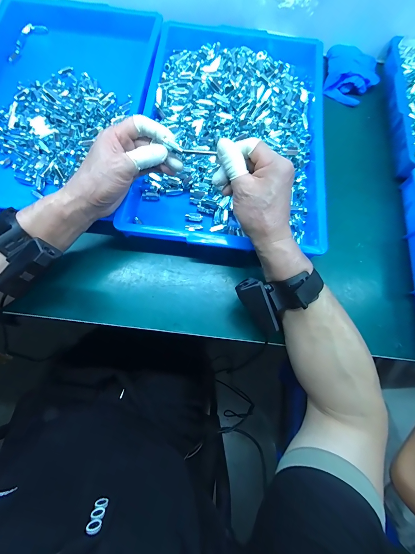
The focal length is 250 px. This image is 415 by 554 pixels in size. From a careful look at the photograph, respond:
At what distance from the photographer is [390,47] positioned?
1.545 feet

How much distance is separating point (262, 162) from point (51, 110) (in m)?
0.38

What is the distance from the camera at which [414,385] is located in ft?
1.37

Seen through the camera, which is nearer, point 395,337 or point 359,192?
point 395,337

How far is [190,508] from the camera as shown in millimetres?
246

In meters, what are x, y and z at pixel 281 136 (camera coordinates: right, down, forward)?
(0.112, -0.212, 0.383)

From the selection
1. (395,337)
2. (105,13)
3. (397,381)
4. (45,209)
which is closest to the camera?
(45,209)

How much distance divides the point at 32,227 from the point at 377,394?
0.43m

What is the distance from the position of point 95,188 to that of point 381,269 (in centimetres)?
40.7

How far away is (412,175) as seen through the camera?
1.266 ft

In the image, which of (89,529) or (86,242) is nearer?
(89,529)

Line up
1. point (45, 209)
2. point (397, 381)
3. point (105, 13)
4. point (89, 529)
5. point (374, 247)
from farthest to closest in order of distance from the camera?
point (105, 13), point (397, 381), point (374, 247), point (45, 209), point (89, 529)

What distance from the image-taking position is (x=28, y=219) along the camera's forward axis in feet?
0.92

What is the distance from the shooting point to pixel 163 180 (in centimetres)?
39.3

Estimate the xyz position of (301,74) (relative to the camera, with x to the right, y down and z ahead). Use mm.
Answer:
(180, -384, 482)

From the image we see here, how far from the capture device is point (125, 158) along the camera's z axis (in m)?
0.28

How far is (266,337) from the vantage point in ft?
1.10

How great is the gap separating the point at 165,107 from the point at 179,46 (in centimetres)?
17.0

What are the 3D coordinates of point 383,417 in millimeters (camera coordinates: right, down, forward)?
(194, 155, 279)

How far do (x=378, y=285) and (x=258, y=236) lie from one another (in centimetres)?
22.1

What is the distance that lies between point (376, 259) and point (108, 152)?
0.40m

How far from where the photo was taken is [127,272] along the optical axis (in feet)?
1.22

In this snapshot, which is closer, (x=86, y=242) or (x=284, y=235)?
(x=284, y=235)
